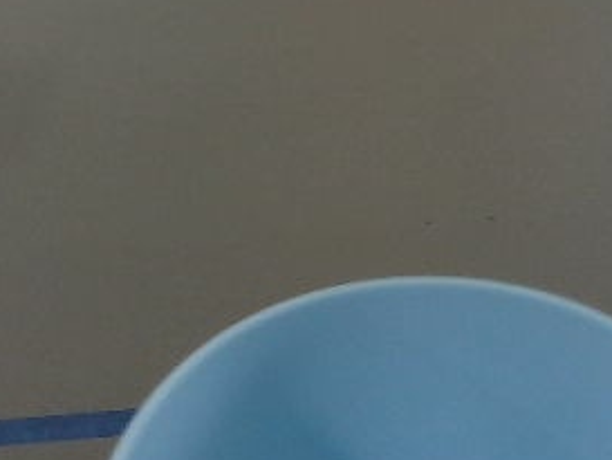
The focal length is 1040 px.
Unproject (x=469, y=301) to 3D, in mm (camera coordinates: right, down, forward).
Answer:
(29, 12, 183)

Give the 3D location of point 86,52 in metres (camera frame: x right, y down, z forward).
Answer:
(-0.105, -0.084, 0.496)

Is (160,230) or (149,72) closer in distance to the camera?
(160,230)

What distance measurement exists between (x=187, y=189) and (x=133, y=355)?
9.1cm

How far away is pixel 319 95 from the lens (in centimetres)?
43.8

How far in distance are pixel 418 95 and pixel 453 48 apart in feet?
0.16

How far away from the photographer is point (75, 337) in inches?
12.63

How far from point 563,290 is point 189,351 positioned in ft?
0.37

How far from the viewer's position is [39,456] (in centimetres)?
28.2

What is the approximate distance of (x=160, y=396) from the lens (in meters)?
0.17

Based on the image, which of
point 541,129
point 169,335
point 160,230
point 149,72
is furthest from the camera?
point 149,72

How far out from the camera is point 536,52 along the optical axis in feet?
1.49

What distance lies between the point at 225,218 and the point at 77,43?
183 millimetres

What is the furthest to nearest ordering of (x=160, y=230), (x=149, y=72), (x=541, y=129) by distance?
1. (x=149, y=72)
2. (x=541, y=129)
3. (x=160, y=230)

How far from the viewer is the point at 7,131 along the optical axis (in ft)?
1.43

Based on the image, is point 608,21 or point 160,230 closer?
point 160,230

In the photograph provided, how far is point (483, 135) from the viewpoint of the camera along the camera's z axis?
1.305 ft

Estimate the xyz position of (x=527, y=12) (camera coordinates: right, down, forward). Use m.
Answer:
(0.106, -0.104, 0.490)

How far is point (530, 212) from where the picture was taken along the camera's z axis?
35.4 centimetres

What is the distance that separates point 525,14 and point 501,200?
0.16 meters

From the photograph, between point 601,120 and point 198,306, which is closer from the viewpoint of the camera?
point 198,306

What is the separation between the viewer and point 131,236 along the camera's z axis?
36.3 cm

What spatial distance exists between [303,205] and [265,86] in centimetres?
9.9
